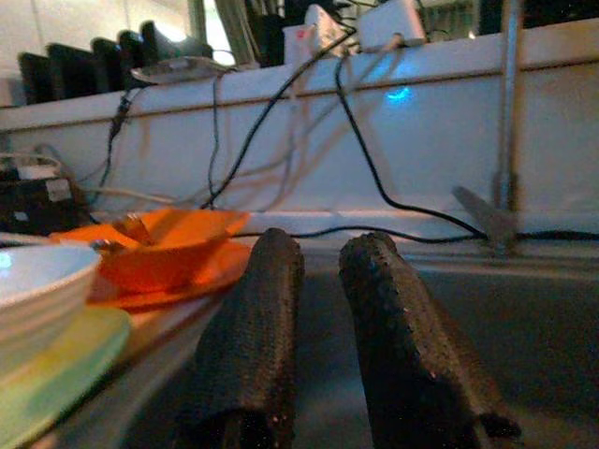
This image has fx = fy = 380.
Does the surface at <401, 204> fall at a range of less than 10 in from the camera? No.
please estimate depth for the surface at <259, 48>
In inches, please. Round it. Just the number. 22
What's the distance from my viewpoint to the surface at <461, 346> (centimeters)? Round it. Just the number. 6
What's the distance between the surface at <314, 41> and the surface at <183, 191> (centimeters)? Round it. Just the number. 29
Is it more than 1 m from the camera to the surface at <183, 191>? No.
